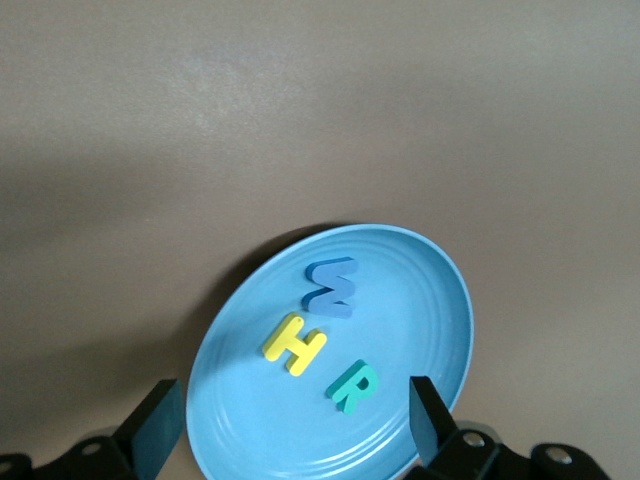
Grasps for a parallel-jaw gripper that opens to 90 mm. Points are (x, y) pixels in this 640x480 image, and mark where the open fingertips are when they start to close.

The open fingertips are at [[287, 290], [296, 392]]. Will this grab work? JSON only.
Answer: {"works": true}

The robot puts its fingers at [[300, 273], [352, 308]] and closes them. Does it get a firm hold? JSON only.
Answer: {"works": false, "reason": "misses"}

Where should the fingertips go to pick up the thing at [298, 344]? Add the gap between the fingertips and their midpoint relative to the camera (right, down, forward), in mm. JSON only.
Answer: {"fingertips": [[262, 322], [322, 361]], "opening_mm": 52, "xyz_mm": [-17, 62, 237]}

